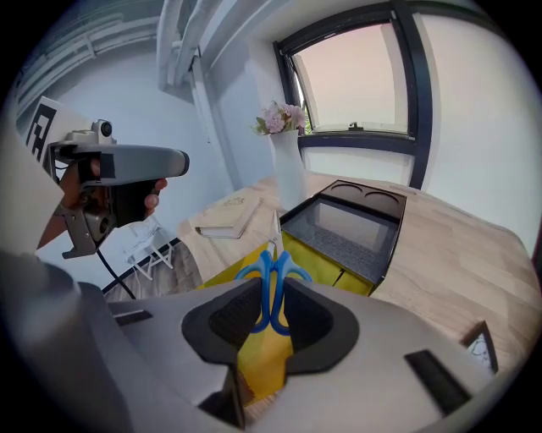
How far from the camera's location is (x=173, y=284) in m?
1.021

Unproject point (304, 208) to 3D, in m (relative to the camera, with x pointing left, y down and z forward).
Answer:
(-0.074, -0.016, 0.295)

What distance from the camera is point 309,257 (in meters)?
0.252

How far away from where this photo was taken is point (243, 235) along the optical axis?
1.199 ft

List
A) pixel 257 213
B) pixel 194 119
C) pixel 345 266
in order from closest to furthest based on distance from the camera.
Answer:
pixel 345 266
pixel 257 213
pixel 194 119

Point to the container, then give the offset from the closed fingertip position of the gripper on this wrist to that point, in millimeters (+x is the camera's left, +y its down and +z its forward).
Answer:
(351,232), offset (-148, -21, 100)

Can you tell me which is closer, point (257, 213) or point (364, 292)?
point (364, 292)

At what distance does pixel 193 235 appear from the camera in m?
0.415

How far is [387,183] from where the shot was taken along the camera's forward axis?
0.439 metres

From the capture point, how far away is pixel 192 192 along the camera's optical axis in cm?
144.1

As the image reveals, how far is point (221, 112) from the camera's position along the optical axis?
1.122 metres

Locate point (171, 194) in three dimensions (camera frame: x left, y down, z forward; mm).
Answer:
(1217, -256, 1291)

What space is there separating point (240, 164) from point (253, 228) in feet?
4.000

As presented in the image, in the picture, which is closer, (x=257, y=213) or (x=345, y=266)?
(x=345, y=266)

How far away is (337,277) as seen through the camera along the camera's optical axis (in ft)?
0.658

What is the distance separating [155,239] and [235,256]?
5.815 feet

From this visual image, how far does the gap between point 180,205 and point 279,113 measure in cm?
165.6

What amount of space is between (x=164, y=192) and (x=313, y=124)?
5.774ft
